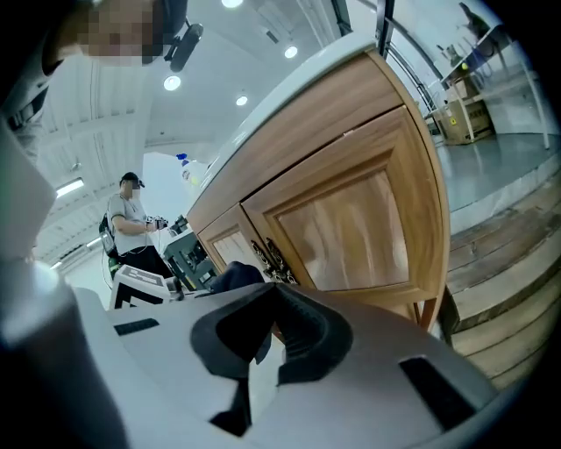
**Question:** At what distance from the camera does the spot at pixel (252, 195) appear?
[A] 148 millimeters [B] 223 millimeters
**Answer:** B

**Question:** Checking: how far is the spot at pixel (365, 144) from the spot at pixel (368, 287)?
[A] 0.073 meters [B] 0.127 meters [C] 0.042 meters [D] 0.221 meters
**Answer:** D

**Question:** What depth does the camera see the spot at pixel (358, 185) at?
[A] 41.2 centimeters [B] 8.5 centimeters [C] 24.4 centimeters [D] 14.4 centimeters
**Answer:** D

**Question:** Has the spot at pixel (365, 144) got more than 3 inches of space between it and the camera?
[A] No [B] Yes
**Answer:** B

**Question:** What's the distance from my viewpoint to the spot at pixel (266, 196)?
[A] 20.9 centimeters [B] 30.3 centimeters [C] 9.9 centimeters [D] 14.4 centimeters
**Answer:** A

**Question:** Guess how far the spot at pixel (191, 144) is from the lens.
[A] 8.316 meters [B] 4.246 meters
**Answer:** B

